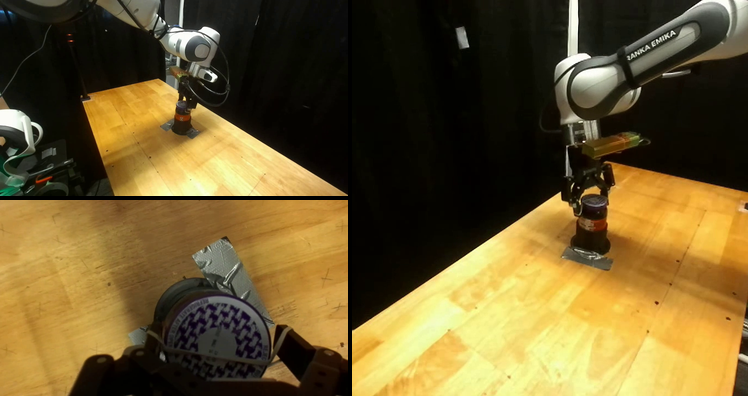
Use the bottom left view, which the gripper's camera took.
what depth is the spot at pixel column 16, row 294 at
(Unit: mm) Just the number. 265
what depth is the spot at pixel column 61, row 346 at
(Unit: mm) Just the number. 268
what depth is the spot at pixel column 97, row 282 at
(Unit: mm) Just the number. 262
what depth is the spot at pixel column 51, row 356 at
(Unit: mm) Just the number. 269
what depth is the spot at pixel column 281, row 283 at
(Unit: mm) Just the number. 259
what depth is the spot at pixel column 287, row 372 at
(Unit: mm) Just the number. 265
